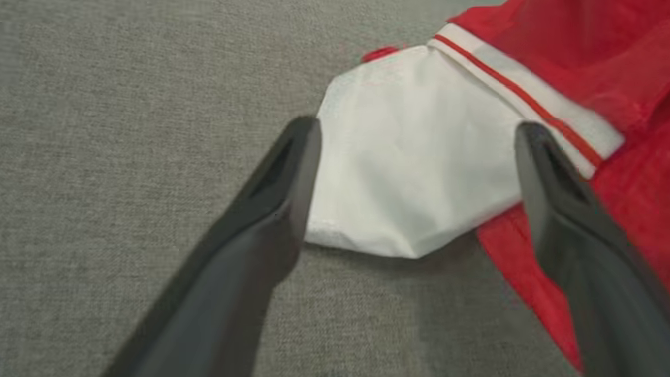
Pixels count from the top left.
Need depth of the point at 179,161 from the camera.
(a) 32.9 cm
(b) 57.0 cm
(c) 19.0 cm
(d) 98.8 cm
c
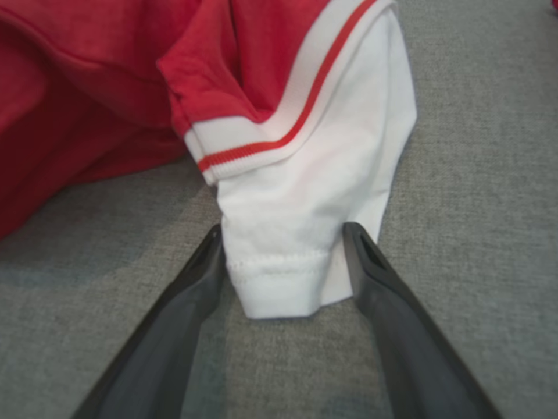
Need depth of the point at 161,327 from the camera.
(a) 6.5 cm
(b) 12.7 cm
a
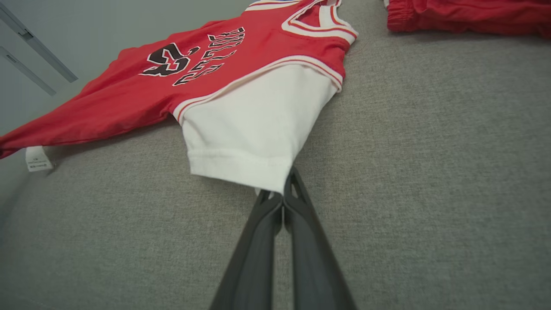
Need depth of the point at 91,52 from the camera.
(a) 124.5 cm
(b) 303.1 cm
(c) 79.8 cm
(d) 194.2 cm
c
